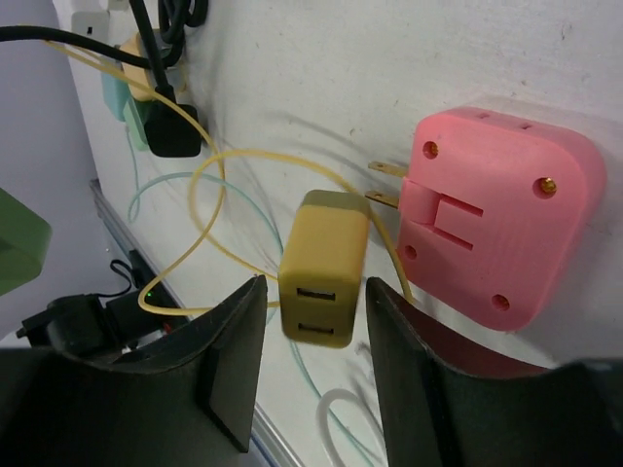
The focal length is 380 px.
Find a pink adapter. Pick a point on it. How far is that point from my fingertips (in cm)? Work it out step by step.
Where the fingertips would meet: at (315, 285), depth ~ 14.9 cm
Pink adapter: at (502, 190), depth ~ 10.9 cm
Ahead = object depth - fingertip depth = 10.9 - 14.9 = -4.0 cm
Right of the fingertips ~ 5.4 cm
Down from the fingertips ~ -3.2 cm
Total distance = sqrt(ahead**2 + right**2 + down**2) = sqrt((-4.0)**2 + 5.4**2 + (-3.2)**2) = 7.4 cm
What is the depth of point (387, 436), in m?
0.110
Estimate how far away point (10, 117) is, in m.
0.548
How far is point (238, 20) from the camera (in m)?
0.203
